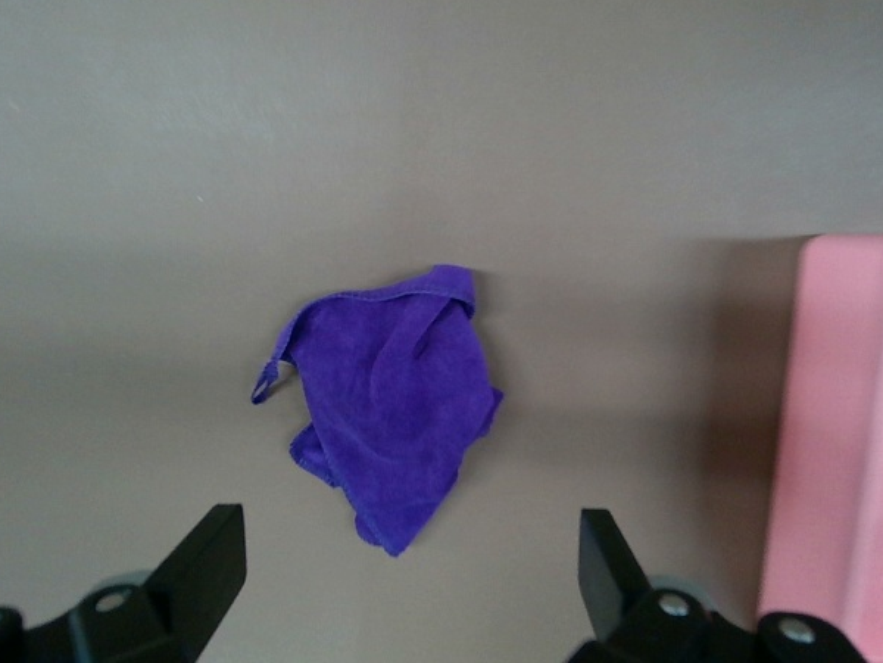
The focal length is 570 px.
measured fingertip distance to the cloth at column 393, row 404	19 cm
